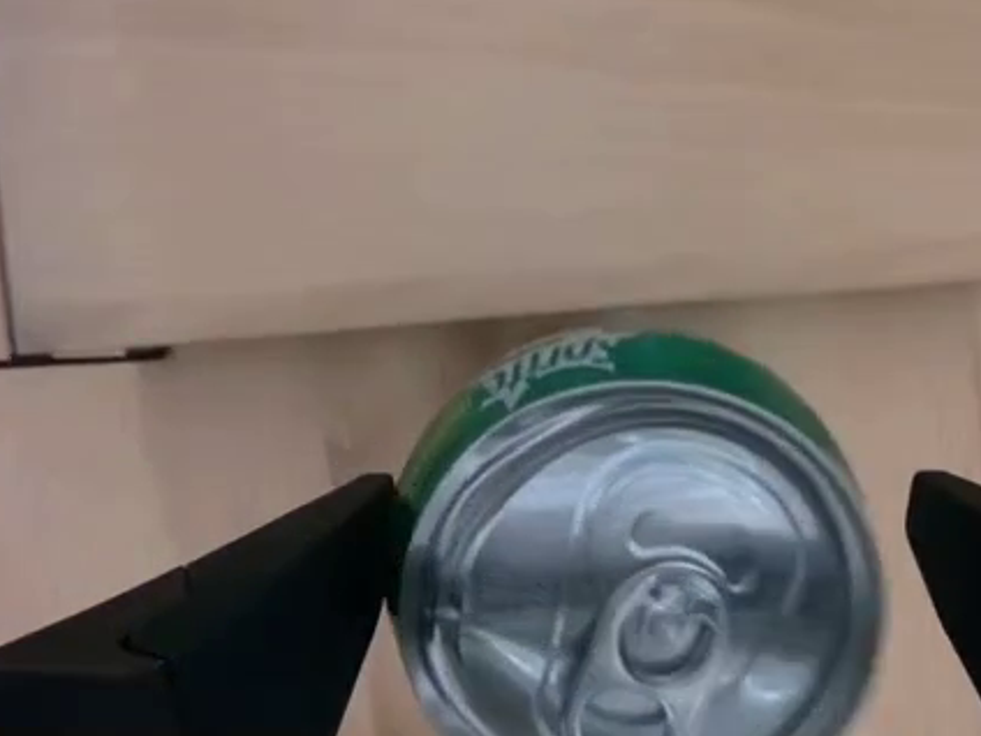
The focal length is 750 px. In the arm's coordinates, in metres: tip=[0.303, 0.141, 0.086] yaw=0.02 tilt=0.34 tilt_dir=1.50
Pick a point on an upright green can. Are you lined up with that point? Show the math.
Upright green can: pixel (632, 561)
Where the gripper would land: (663, 498)
Error right in the picture: about -0.006 m
Error up in the picture: about -0.005 m
Picture right, in the arm's axes = (cos(yaw), sin(yaw)) = (cos(0.02), sin(0.02)) = (1.000, 0.020)
Picture up, in the arm's axes = (-sin(yaw), cos(yaw)) = (-0.020, 1.000)
Move = error right * picture right + error up * picture up = -0.006 * (1.000, 0.020) + (-0.005) * (-0.020, 1.000) = (-0.006, -0.005) m
New position = tip + move = (0.303, 0.141) + (-0.006, -0.005) = (0.297, 0.136) m
Distance to move = sqrt((-0.006)^2 + (-0.005)^2) = 0.008 m
Lined up (within 0.02 m)? 0.008 < 0.02, so yes
